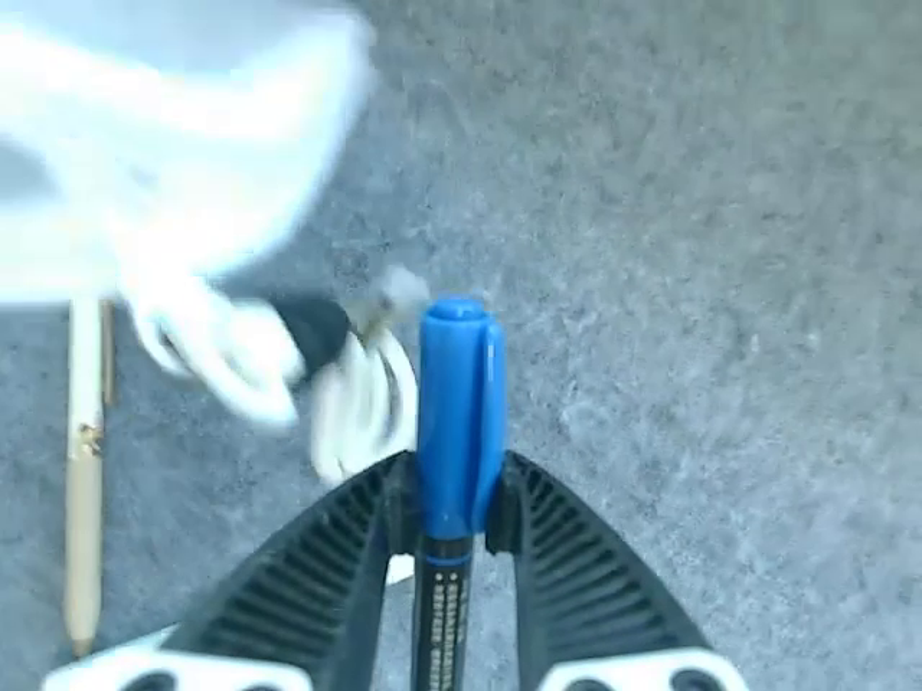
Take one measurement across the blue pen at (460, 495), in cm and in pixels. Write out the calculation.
True span ~ 1.3 cm
Edge pixels: (419, 494), (490, 496)
Span in the image = sqrt((490 - 419)**2 + (496 - 494)**2) = 71 px
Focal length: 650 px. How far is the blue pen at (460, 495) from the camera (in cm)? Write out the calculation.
Depth = focal length * true span / span in the image = 650 * 1.3 / 71 = 11.9 cm
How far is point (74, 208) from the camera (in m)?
0.25
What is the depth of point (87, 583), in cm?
23.1
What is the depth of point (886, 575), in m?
0.24
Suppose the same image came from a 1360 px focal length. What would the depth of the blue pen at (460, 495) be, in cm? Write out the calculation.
Depth = focal length * true span / span in the image = 1360 * 1.3 / 71 = 24.9 cm
